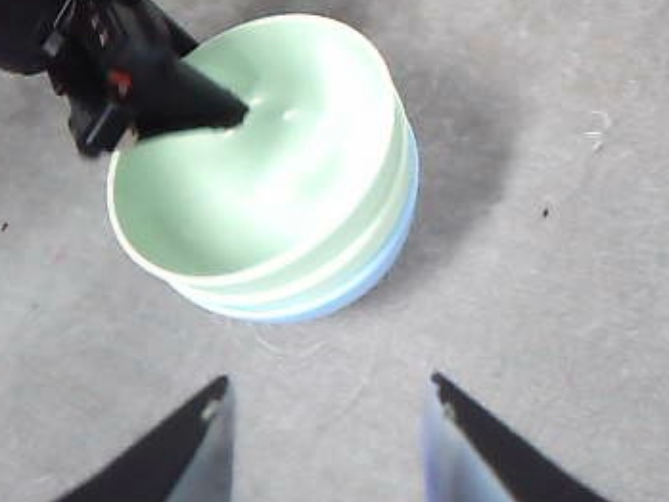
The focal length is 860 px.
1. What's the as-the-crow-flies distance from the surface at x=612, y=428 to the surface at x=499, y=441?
0.295 meters
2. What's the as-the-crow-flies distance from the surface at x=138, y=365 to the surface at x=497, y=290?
0.185 meters
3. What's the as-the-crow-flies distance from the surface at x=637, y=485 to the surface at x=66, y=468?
0.269 meters
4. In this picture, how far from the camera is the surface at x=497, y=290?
0.413 meters
